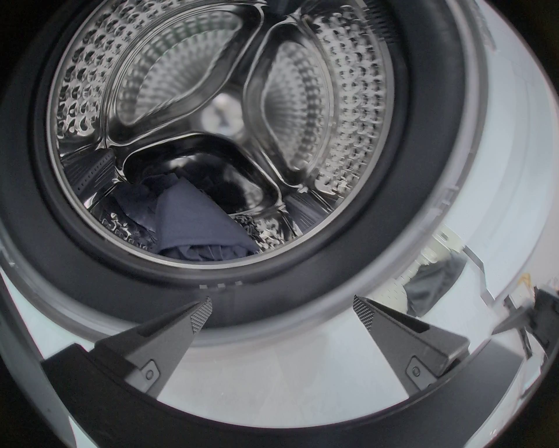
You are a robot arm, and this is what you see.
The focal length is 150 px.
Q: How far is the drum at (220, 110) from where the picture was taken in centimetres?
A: 21.9 cm
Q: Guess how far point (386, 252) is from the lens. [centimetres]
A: 11.0 cm
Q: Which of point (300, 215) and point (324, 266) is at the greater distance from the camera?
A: Point (300, 215)
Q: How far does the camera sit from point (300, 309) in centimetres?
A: 12.3 cm
